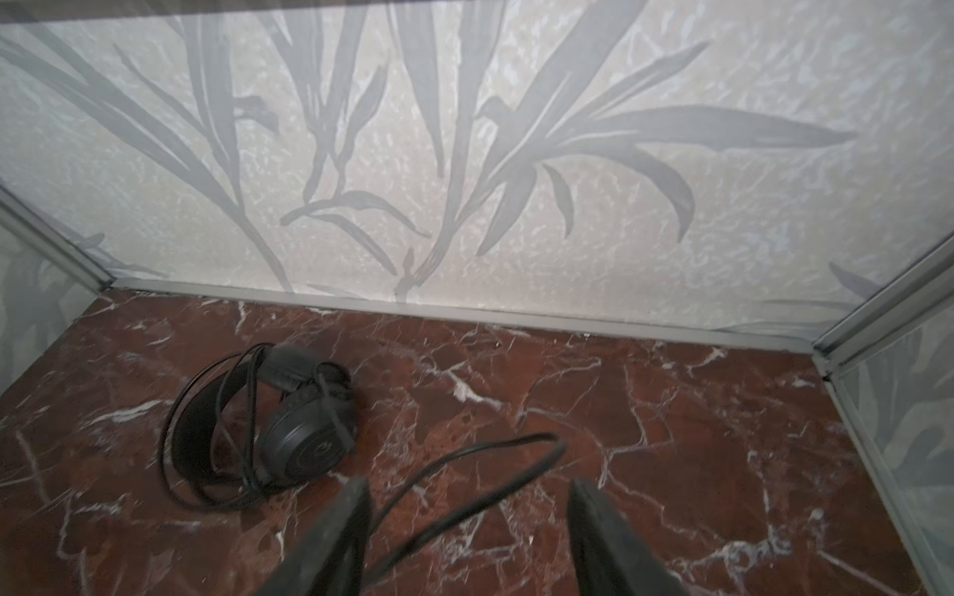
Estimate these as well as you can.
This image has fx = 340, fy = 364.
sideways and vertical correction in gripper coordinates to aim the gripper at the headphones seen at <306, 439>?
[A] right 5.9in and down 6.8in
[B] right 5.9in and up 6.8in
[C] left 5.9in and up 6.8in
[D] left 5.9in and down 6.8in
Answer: D
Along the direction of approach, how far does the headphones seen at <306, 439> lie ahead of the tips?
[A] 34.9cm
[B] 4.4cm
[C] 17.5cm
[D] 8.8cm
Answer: C
